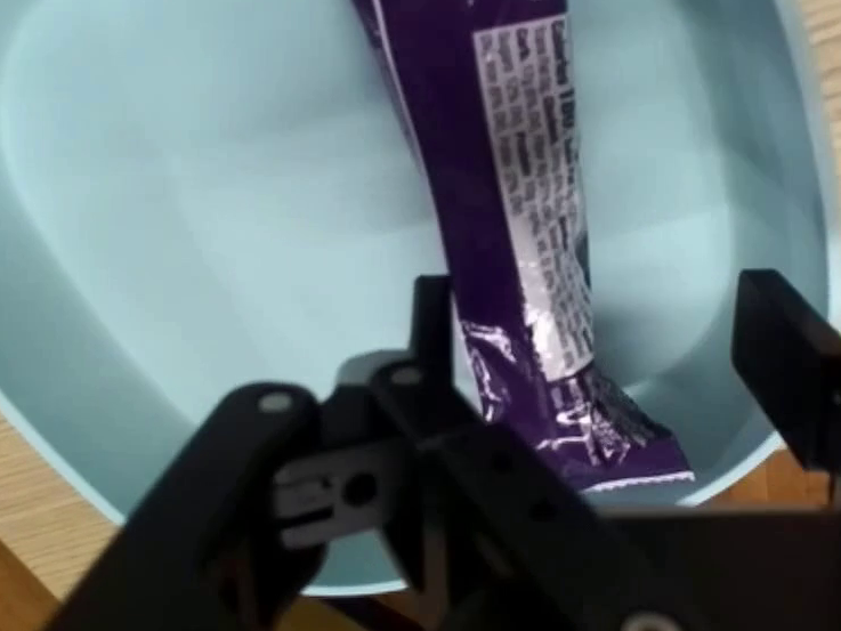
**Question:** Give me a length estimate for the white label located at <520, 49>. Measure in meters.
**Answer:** I make the white label located at <520, 49> about 0.071 meters.

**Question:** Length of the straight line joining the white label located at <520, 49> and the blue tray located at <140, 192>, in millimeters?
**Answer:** Somewhere around 98 millimeters.

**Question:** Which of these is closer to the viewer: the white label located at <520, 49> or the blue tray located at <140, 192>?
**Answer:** Going with the white label.

